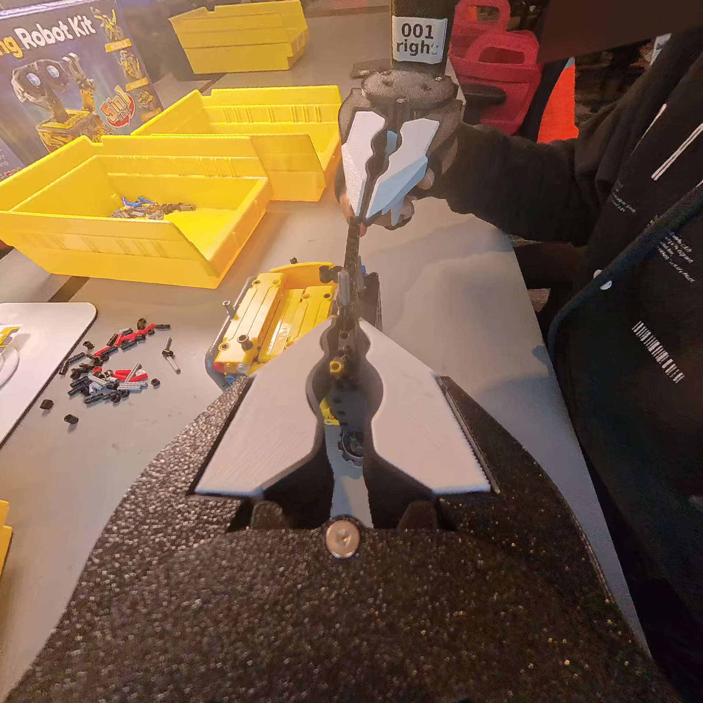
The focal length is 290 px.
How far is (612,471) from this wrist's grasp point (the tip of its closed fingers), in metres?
0.225

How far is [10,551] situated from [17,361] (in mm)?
204

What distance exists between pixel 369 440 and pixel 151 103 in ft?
2.480

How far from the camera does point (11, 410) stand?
11.52 inches

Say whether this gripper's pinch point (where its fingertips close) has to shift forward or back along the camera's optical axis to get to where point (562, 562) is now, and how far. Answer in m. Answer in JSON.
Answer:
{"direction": "back", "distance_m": 0.100}

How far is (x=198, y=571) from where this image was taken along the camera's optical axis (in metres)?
0.048

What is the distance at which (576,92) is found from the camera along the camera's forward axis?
256.8 cm

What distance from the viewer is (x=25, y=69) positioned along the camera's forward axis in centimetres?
40.1

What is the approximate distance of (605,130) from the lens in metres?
0.296

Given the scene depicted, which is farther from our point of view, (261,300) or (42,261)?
(42,261)

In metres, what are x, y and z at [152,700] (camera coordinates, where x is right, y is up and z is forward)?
(-0.024, -0.043, 0.036)

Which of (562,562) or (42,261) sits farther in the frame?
(42,261)

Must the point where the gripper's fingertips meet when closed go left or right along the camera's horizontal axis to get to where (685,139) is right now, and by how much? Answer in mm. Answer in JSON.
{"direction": "right", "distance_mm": 217}

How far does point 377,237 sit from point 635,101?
0.278m

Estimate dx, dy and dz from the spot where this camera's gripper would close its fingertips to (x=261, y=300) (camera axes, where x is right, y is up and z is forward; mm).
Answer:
(-64, 22, 59)

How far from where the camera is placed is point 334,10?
198.2 cm

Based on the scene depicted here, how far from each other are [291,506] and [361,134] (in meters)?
0.241

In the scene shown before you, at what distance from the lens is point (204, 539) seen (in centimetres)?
5.5

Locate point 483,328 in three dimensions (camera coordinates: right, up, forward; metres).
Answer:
(0.143, 0.025, 0.321)

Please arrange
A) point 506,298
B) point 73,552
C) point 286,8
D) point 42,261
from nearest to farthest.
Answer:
1. point 73,552
2. point 506,298
3. point 42,261
4. point 286,8

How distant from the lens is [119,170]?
478mm

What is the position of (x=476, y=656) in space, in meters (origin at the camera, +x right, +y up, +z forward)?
(0.017, -0.041, 0.040)

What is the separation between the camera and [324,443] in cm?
7.8

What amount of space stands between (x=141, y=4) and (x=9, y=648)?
1077 mm

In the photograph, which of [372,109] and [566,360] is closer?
[372,109]

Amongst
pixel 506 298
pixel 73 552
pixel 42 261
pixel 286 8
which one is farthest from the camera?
pixel 286 8

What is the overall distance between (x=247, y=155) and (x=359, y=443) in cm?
44.2
